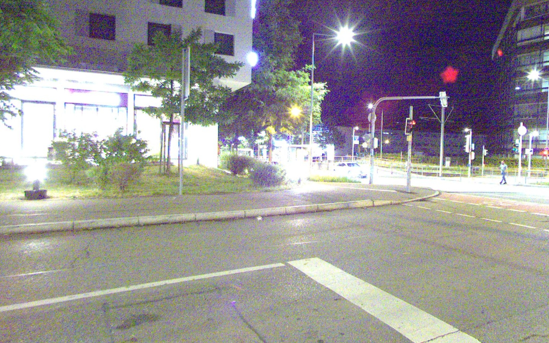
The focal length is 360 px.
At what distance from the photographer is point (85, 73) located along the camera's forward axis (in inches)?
689

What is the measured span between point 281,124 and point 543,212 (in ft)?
76.1

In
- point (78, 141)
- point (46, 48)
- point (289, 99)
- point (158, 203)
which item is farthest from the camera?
point (289, 99)

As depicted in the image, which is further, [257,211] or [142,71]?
[142,71]

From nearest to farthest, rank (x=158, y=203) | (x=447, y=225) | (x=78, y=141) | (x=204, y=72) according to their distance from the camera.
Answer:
(x=447, y=225) → (x=158, y=203) → (x=78, y=141) → (x=204, y=72)

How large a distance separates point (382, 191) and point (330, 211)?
4963mm

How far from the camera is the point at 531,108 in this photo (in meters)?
54.3

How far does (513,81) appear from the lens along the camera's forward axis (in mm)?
56776

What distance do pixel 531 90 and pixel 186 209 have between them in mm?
64129

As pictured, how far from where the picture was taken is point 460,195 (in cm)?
1331

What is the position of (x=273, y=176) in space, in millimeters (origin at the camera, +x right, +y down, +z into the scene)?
(-26, 159, 12562)

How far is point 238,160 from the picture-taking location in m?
17.8

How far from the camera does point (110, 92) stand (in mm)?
19331

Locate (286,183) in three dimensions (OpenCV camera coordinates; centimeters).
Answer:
(42, 40, 1252)

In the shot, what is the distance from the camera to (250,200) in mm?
9050

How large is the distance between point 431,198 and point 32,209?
36.8ft

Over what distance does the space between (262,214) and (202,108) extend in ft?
23.3

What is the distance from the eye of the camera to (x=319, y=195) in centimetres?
1023

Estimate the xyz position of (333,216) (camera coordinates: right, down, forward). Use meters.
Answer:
(1.33, 0.97, 8.09)

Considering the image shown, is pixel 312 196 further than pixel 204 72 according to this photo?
No

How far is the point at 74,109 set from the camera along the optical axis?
19092mm

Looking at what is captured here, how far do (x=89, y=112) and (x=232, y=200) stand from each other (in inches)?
556

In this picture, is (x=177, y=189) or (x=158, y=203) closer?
(x=158, y=203)
